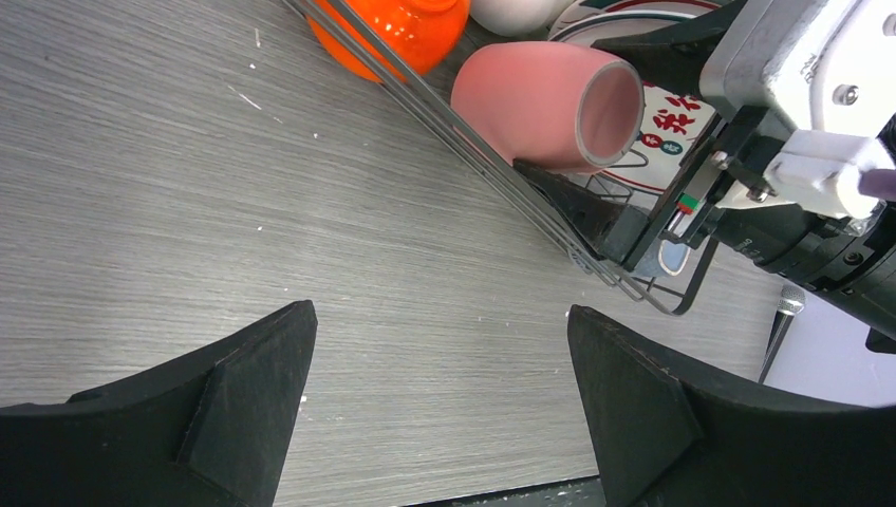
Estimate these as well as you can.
Prompt: Would a ruler show the pink mug as wider than 0.05 m? Write 1 for yes and 0 for no.
Response: 1

Prompt: So how long's the pink mug?
Response: ~0.120 m

Prompt: From this vantage point, how far off is the pink mug?
Response: ~0.250 m

